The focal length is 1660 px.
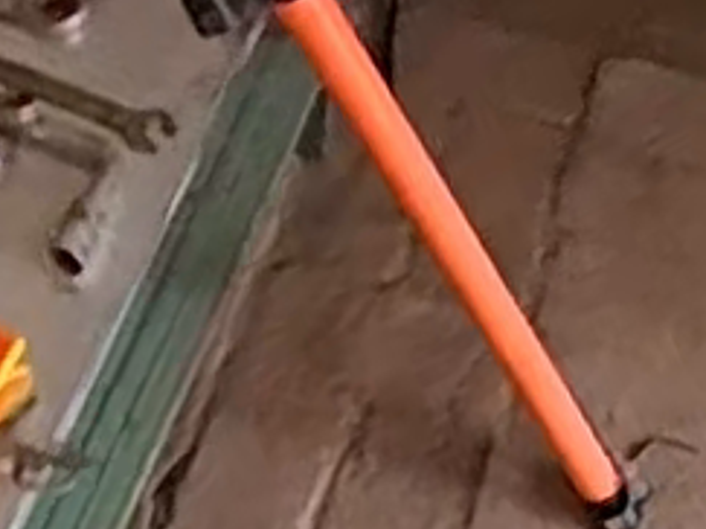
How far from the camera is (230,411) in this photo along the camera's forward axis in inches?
57.41

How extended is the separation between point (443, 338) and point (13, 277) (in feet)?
2.046

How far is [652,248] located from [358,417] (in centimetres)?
34.9

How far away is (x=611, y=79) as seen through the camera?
5.271 ft

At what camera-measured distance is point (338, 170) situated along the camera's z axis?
145.4 cm

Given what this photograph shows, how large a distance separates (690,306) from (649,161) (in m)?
0.153

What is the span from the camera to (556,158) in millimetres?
1603

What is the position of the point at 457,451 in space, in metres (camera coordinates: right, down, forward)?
(0.089, 0.160, 1.407)

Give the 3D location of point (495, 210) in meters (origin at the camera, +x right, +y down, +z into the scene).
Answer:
(0.135, -0.051, 1.572)

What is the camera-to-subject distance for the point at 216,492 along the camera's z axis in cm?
138.3

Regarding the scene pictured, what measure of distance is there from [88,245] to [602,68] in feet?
2.805

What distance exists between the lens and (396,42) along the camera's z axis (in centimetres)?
169.9

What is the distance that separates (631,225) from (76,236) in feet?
2.663

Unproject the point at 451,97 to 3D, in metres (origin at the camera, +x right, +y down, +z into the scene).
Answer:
(0.098, -0.165, 1.642)

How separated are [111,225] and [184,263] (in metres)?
0.378

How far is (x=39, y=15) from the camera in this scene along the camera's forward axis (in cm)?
98.1

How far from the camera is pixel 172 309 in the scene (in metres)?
1.262

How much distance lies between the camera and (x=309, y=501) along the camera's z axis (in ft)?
4.543
